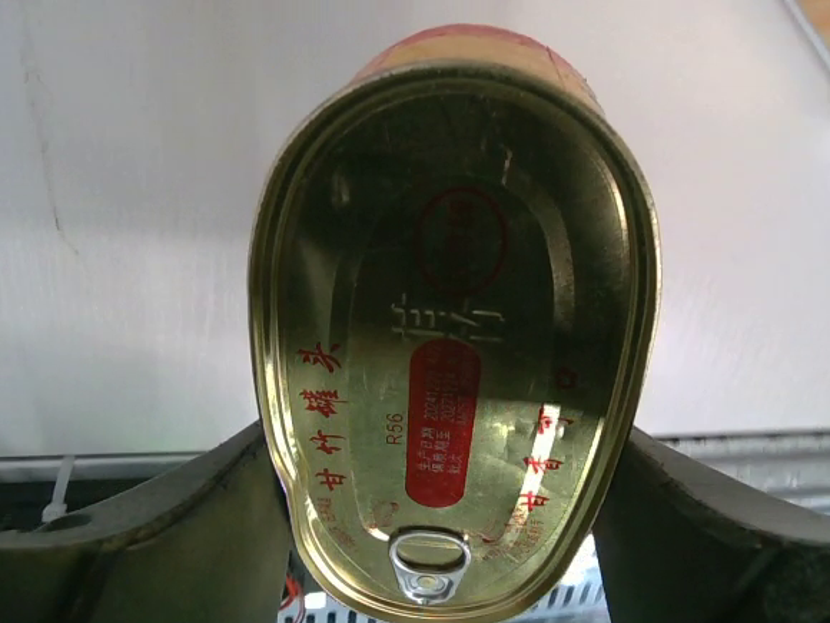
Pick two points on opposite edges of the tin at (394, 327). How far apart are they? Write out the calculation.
Real size ≈ 6.7 cm
Endpoints: (251, 327), (653, 327)
Apparent size = 653 - 251 = 402 px
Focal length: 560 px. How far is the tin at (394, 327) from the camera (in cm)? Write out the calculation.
Distance from the camera = focal length × real size / apparent size = 560 × 6.7 / 402 = 9.3 cm
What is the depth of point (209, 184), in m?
0.191
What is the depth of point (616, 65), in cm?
20.6
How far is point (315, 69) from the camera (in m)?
0.183
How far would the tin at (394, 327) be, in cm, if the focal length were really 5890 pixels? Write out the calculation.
Distance from the camera = focal length × real size / apparent size = 5890 × 6.7 / 402 = 98.2 cm
